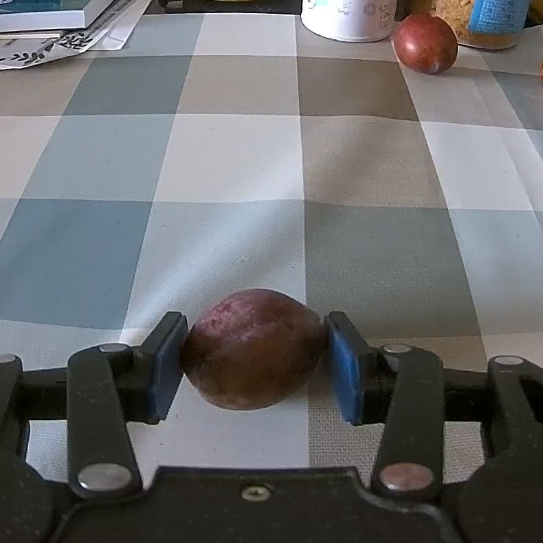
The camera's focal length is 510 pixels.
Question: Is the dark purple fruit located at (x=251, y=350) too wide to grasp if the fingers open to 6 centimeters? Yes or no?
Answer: No.

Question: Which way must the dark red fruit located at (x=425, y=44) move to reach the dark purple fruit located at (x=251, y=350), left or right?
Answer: Left.

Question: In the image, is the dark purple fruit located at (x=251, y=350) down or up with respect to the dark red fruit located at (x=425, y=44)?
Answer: Down.

